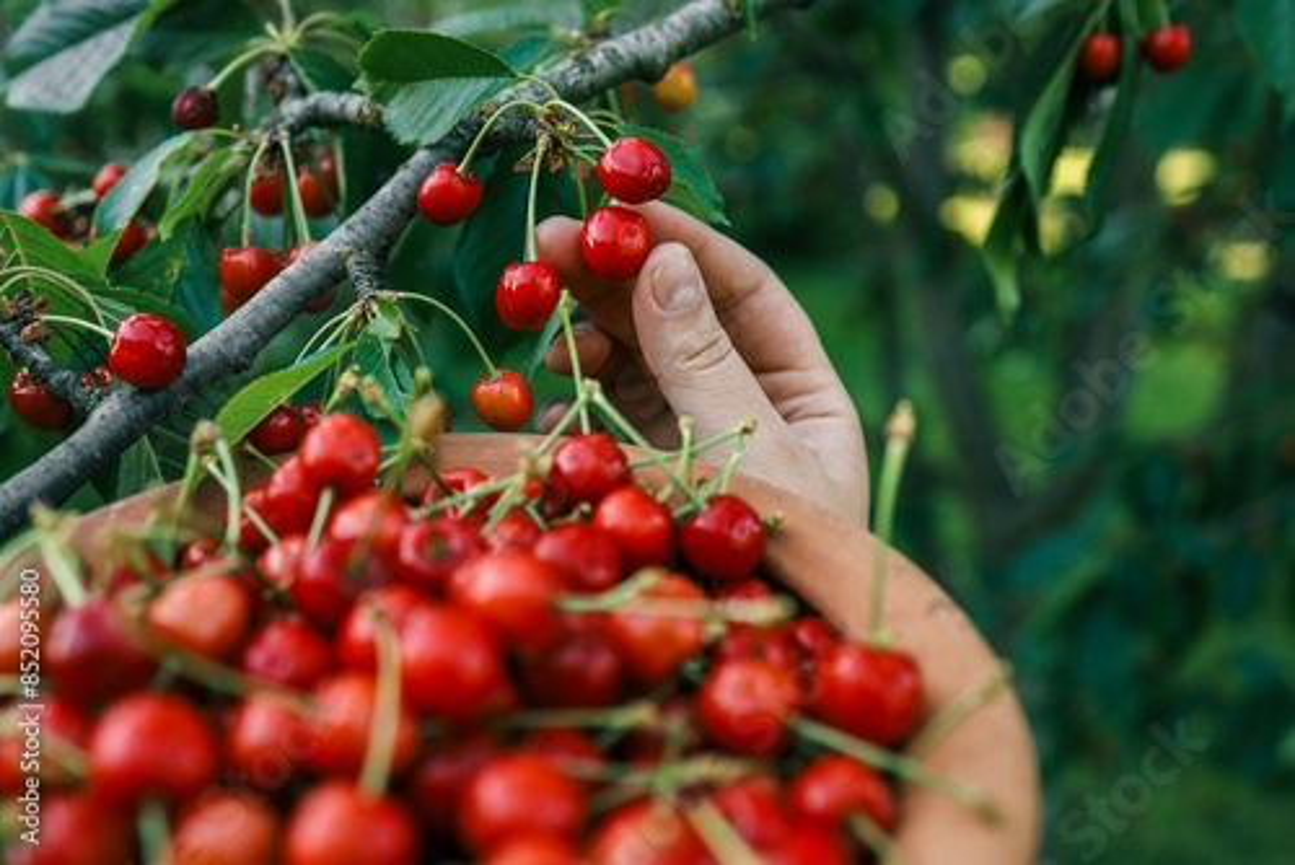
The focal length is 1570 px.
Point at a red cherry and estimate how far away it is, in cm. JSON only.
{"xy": [151, 749], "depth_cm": 26.9}
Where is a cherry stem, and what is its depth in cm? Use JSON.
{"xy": [887, 506], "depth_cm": 30.9}
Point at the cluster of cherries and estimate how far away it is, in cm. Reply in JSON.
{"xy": [596, 236], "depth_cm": 40.4}
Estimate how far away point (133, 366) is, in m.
0.35
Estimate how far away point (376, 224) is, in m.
0.40
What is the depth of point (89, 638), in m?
0.28
